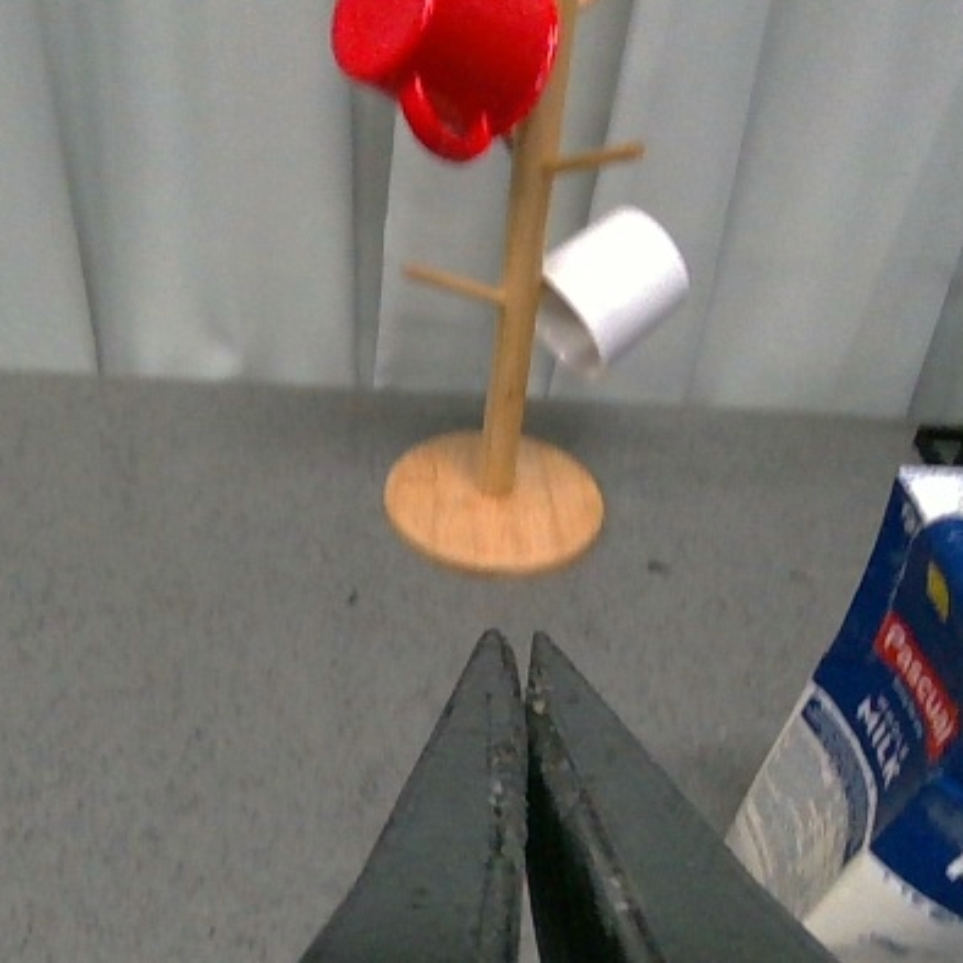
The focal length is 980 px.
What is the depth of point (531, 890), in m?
0.088
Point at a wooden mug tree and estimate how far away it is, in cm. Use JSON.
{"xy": [502, 504], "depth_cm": 57.2}
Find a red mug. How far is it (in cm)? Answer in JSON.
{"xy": [453, 32], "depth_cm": 37.5}
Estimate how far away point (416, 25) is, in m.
0.369
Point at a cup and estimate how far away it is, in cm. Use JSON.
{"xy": [617, 277], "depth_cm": 49.8}
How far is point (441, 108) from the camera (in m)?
0.401
